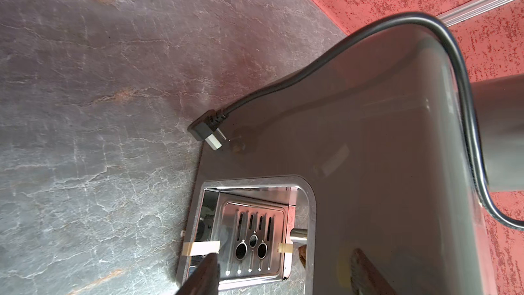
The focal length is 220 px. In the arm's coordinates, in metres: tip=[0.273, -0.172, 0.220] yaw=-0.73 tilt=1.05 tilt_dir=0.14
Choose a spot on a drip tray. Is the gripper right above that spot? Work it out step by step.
Drip tray: at (256, 249)
Where the gripper would land: (136, 226)
Gap right in the image: about 0.138 m
Gap up in the image: about -0.036 m
Image right, in the arm's axes = (cos(yaw), sin(yaw)) = (cos(-0.73), sin(-0.73)) = (0.745, -0.667)
Image up, in the arm's axes = (-sin(yaw), cos(yaw)) = (0.667, 0.745)
Move = gap right * image right + gap up * image up = 0.138 * (0.745, -0.667) + (-0.036) * (0.667, 0.745) = (0.079, -0.119) m
Goal = tip + move = (0.273, -0.172) + (0.079, -0.119) = (0.352, -0.291) m
Length of the move = sqrt(0.079^2 + (-0.119)^2) = 0.143 m
Lined up (within 0.02 m)? 0.143 >= 0.02, so no
